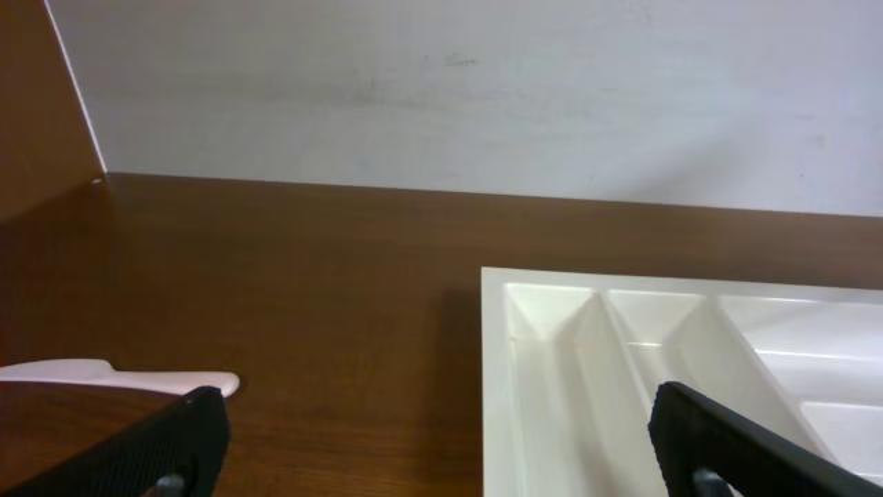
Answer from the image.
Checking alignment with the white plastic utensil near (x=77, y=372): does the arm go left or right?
left
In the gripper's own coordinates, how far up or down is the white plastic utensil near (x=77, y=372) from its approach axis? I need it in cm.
down by 14.8 cm
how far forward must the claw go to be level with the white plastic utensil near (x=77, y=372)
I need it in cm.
approximately 17.7 cm
